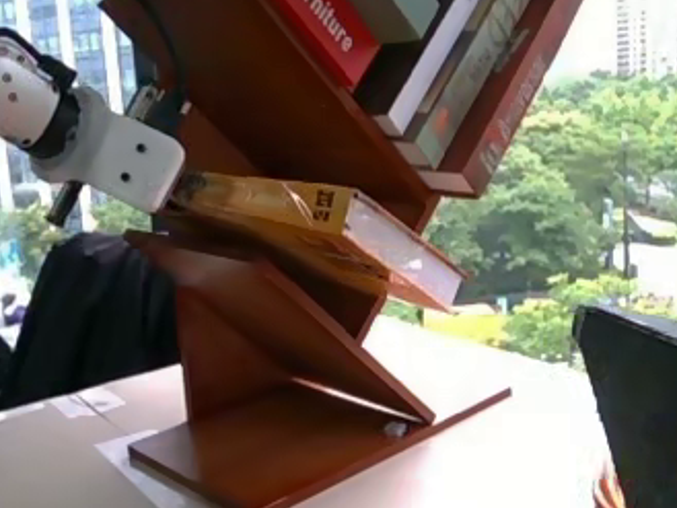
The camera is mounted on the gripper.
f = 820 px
What is the true 3D distance from the book at (x=268, y=204) to pixel (x=256, y=500)?
(1) 0.301 m
(2) 0.195 m
(2) 0.195 m
What is the true 3D distance from pixel (x=73, y=179) to pixel (x=315, y=194)?
(1) 0.308 m
(2) 0.148 m
(2) 0.148 m
What is the true 3D distance from pixel (x=225, y=194) to pixel (x=476, y=486)?
(1) 0.248 m
(2) 0.131 m
(1) 0.248 m
